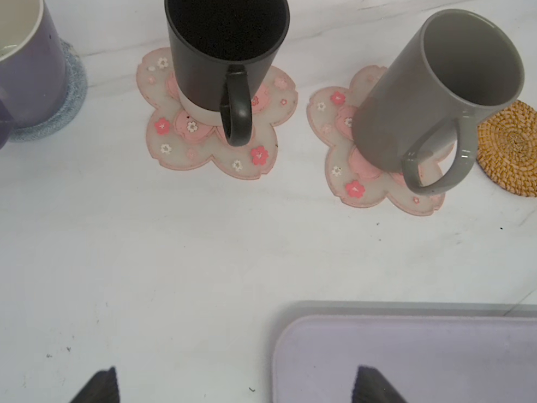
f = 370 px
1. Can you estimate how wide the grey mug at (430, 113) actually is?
7.4 cm
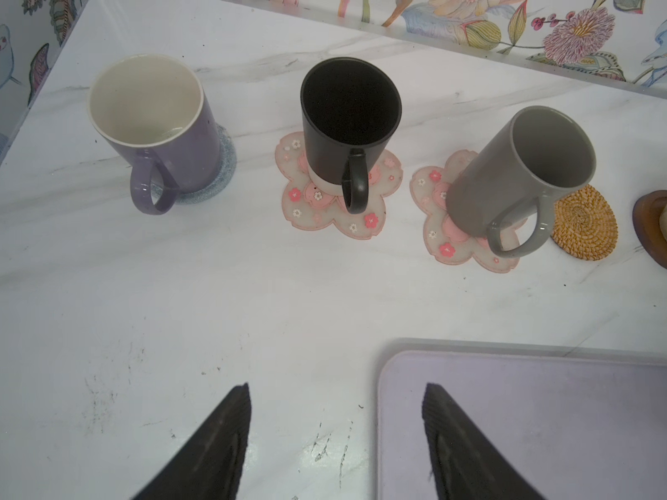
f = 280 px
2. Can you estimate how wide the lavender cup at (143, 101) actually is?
7.7 cm
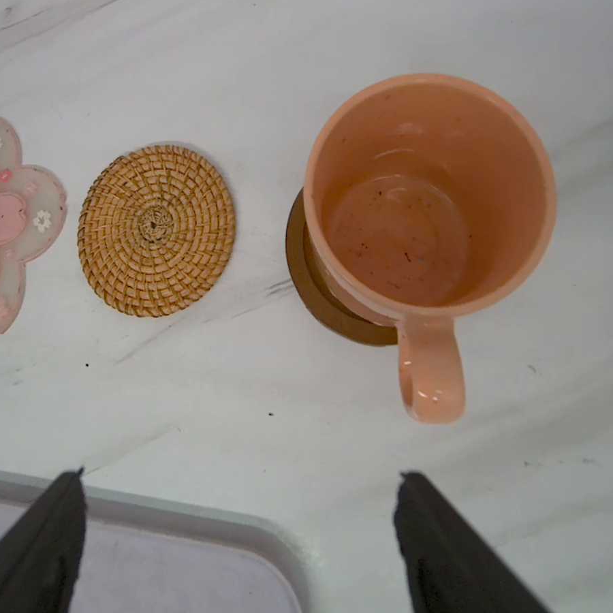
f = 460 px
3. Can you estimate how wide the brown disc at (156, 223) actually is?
10.6 cm
